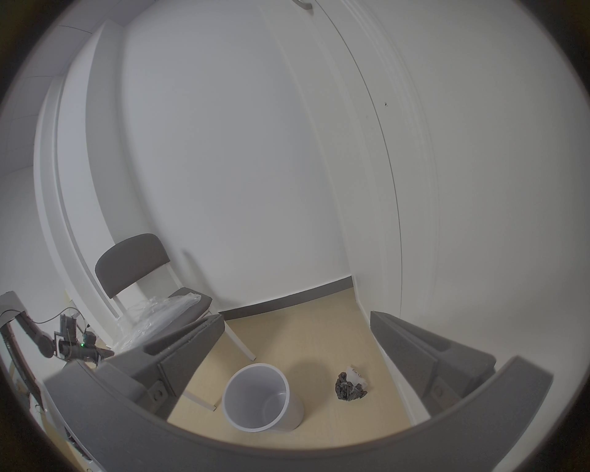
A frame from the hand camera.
Say the depth of pixel x=240, y=319. (Unit: inches)
Answer:
40.1in
Say the depth of pixel x=378, y=351. (Unit: inches)
Answer:
21.2in
Say the depth of pixel x=216, y=350. (Unit: inches)
Answer:
31.0in
Say the depth of pixel x=346, y=112. (Unit: inches)
Answer:
8.6in
